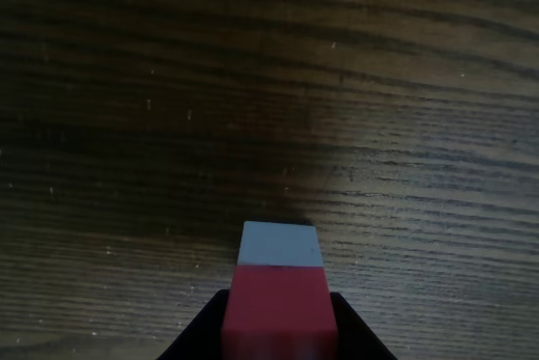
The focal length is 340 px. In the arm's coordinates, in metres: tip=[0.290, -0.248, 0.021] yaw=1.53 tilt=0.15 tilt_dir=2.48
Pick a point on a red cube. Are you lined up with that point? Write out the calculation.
Red cube: pixel (279, 296)
Going straight down, the gripper lands at: (275, 311)
Error right in the image ≈ 0.001 m
Error up in the image ≈ 0.010 m
Image right, in the arm's axes = (cos(yaw), sin(yaw)) = (cos(1.53), sin(1.53)) = (0.041, 0.999)
Image up, in the arm's axes = (-sin(yaw), cos(yaw)) = (-0.999, 0.041)
Move = error right × image right + error up × image up = 0.001 × (0.041, 0.999) + 0.010 × (-0.999, 0.041) = (-0.010, 0.001) m
Goal = tip + move = (0.290, -0.248) + (-0.010, 0.001) = (0.280, -0.247) m
Length of the move = √((-0.010)² + 0.001²) = 0.010 m
Lined up (within 0.02 m)? 0.010 < 0.02, so yes
